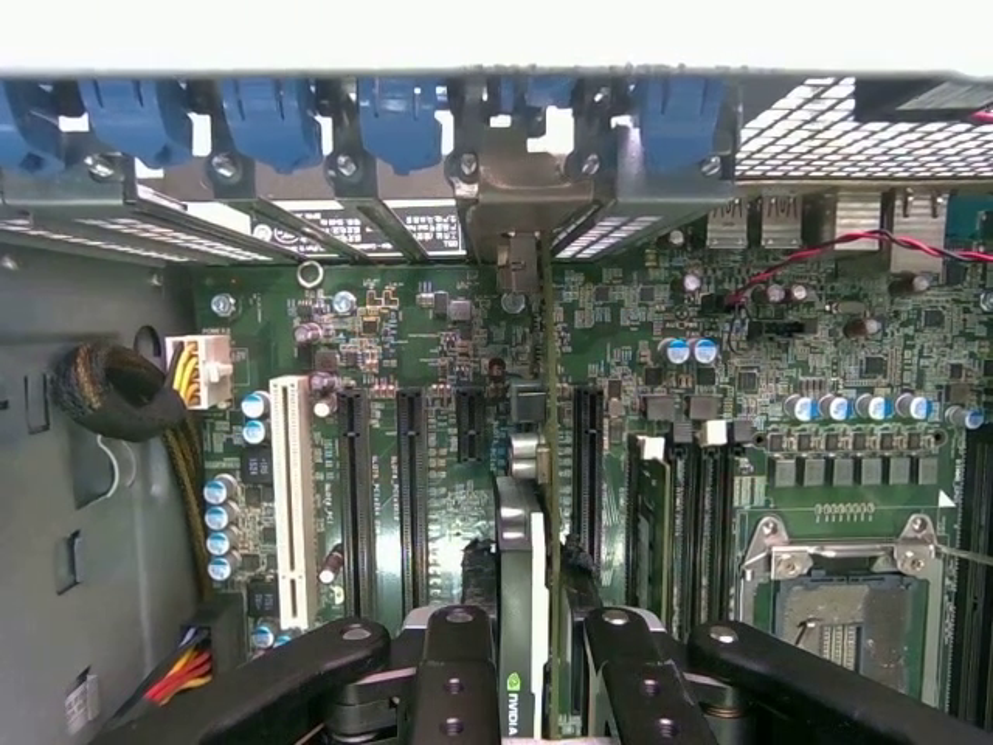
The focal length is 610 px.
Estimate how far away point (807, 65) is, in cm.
6.2
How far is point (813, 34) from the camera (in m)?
0.061
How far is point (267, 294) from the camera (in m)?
0.211
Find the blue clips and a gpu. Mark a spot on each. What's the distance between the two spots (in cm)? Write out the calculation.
Blue clips: pixel (280, 117), depth ≈ 8.8 cm
Gpu: pixel (523, 621), depth ≈ 13.3 cm
Gap across the image ≈ 9.8 cm
Depth gap = 13.3 - 8.8 = 4.5 cm
Straight-line distance = √(gap across the image² + depth gap²) = √(9.8² + 4.5²) = 10.8 cm
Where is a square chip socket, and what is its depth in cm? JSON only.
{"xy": [846, 598], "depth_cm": 22.3}
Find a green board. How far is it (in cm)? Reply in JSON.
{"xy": [435, 404], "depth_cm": 21.5}
